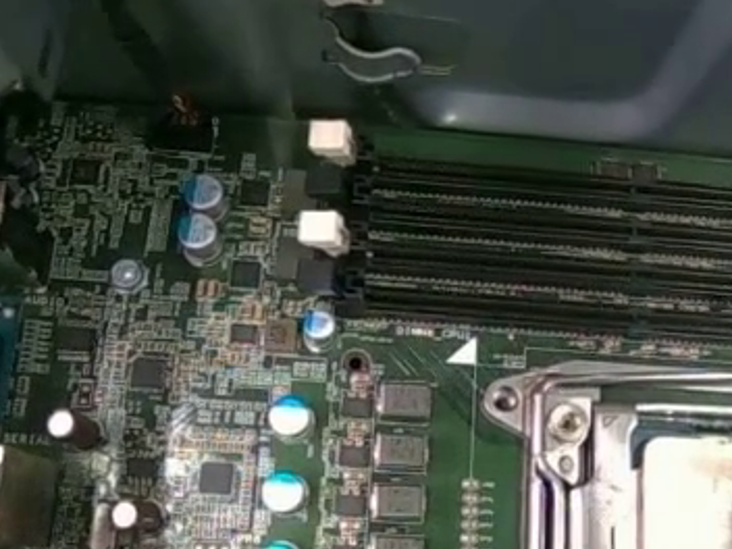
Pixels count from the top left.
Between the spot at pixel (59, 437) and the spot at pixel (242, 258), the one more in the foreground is the spot at pixel (59, 437).
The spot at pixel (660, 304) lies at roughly 7.1 inches from the camera.
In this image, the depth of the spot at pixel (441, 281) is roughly 7.2 inches.
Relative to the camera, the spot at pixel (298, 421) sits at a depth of 6.5 inches.
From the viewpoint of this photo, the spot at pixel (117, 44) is 6.9 inches away.
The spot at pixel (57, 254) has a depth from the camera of 7.3 inches.
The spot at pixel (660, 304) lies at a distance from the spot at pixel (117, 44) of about 5.0 inches.
